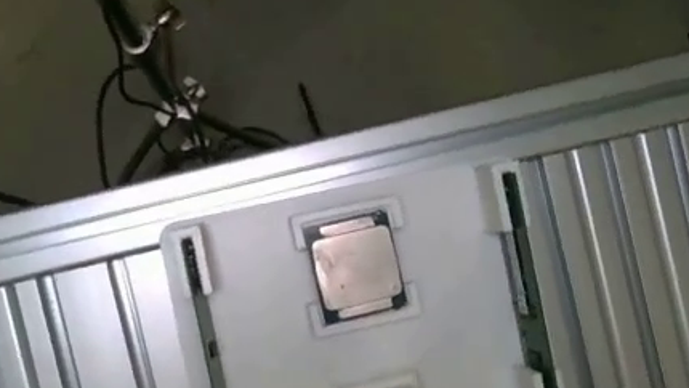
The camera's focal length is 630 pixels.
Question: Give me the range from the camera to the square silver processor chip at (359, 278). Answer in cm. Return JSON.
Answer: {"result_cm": 32.7}

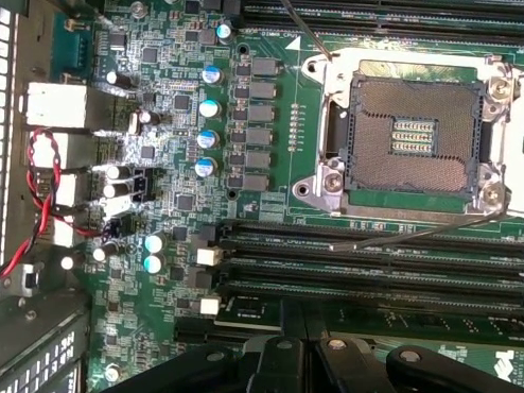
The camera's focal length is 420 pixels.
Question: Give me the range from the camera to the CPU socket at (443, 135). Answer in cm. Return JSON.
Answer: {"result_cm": 18.7}

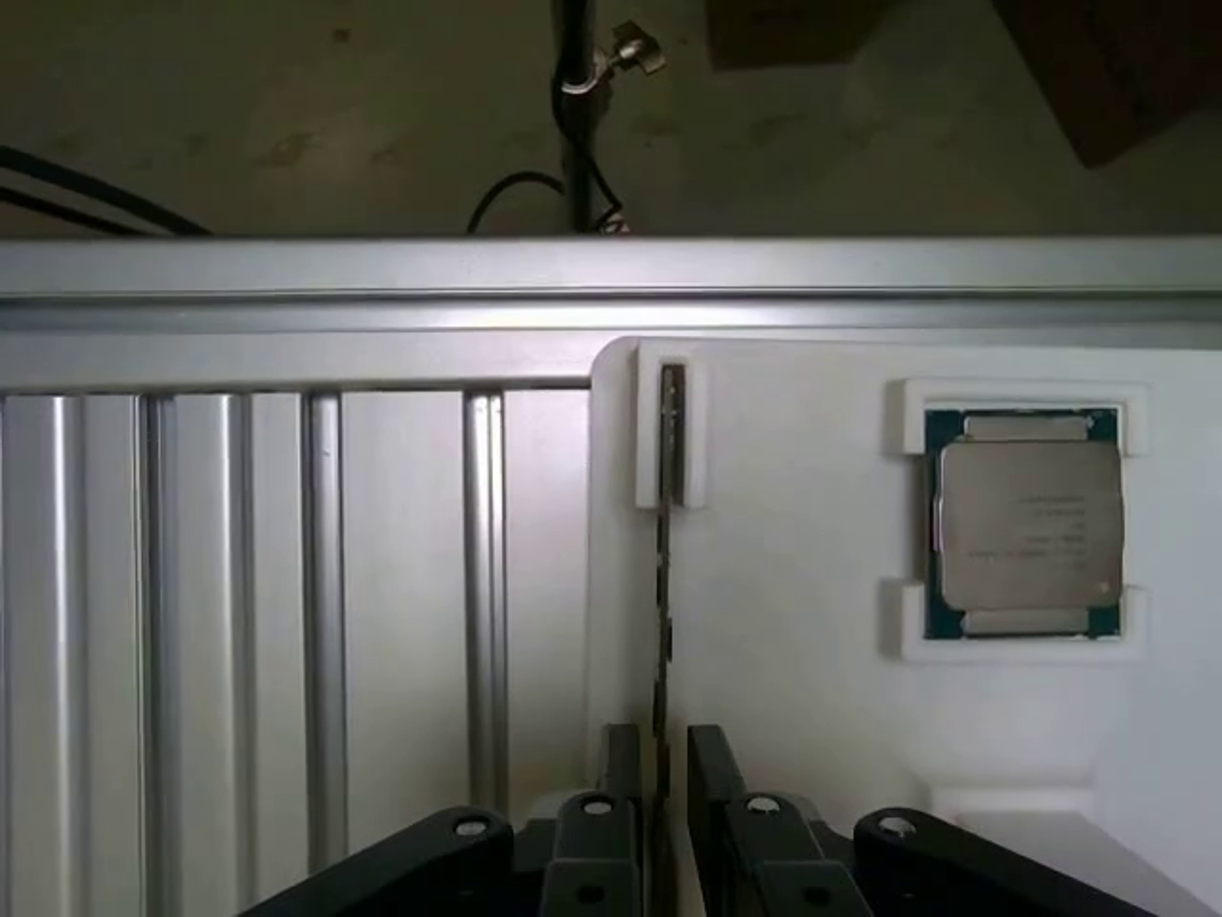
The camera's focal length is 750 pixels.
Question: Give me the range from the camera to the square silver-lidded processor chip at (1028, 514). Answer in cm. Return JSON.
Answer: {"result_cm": 16.7}

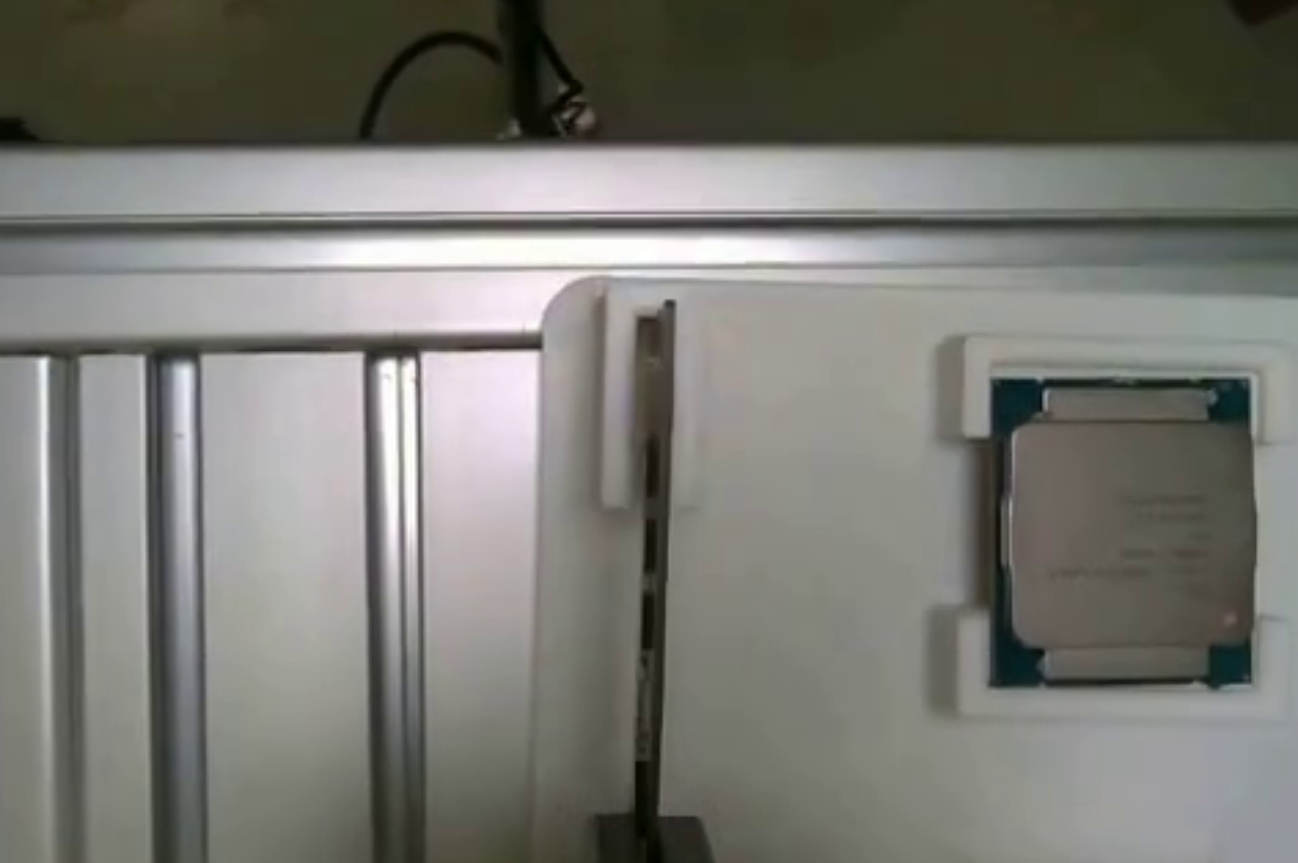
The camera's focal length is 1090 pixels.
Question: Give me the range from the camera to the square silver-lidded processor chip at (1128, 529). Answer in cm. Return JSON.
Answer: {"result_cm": 17.9}

